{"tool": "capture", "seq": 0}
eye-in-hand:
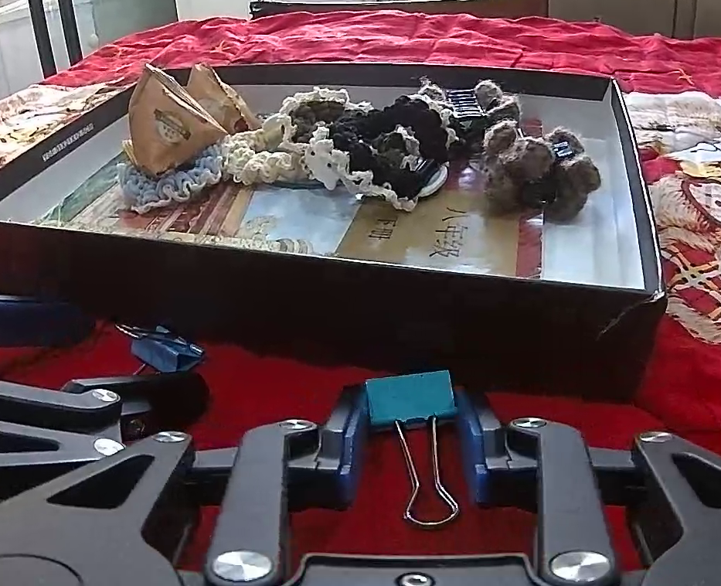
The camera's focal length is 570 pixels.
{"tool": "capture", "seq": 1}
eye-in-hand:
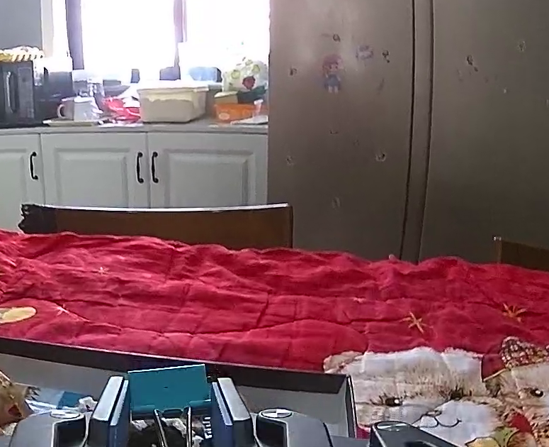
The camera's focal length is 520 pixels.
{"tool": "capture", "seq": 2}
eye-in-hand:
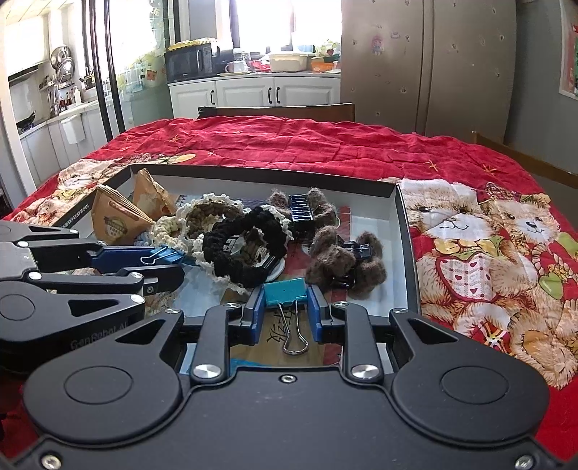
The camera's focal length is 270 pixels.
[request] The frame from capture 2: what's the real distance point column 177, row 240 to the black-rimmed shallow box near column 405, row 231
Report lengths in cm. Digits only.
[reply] 17.9
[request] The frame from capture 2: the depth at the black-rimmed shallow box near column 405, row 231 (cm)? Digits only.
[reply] 18.6
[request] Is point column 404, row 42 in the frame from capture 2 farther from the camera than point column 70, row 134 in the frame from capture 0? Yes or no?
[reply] Yes.
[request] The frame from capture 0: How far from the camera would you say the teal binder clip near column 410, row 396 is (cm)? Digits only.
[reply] 15.5
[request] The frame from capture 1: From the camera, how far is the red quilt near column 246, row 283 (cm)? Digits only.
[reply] 57.2
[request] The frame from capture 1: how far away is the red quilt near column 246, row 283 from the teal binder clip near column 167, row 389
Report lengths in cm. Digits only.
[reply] 43.7
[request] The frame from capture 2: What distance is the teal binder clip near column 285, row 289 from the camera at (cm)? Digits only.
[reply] 16.3
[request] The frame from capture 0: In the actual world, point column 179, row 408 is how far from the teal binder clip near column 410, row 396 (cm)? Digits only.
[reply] 7.4
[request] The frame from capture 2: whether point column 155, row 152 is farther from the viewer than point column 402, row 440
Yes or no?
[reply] Yes.
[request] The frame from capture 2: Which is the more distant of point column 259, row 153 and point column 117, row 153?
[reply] point column 117, row 153
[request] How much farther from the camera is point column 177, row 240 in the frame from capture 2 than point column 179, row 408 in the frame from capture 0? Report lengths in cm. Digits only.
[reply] 3.5
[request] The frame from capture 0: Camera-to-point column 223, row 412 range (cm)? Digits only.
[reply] 18.2
